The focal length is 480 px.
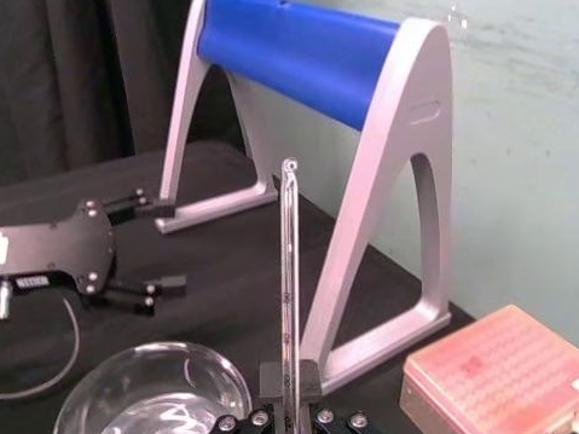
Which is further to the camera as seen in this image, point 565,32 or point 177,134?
point 565,32

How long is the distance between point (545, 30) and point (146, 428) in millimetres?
606

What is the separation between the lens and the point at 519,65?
62.1 cm

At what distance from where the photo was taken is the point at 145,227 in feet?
1.92

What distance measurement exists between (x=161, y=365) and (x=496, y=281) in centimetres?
63.4

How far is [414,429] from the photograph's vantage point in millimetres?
362

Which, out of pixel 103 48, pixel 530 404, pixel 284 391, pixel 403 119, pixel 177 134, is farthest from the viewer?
pixel 103 48

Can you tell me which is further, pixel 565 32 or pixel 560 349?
pixel 565 32

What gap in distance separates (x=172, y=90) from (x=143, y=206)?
1.967 feet

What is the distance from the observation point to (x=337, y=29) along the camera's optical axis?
0.32m

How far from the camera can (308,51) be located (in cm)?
34.8

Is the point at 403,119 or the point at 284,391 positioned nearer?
the point at 284,391

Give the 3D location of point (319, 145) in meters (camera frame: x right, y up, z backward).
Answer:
(0.066, 0.160, -1.066)

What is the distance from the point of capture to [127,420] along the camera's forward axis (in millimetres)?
272

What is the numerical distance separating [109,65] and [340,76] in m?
0.79

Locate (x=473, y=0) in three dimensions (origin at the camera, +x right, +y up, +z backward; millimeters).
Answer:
(247, 292, -645)

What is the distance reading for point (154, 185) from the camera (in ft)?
2.19

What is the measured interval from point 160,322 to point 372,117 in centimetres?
28.3

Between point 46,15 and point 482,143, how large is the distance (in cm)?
86.2

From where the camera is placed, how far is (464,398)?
322 mm

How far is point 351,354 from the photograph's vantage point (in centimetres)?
40.0

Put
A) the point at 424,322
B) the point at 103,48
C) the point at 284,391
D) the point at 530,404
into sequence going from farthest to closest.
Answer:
the point at 103,48
the point at 424,322
the point at 530,404
the point at 284,391

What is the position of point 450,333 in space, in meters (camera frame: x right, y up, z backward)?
(0.144, -0.104, -0.440)
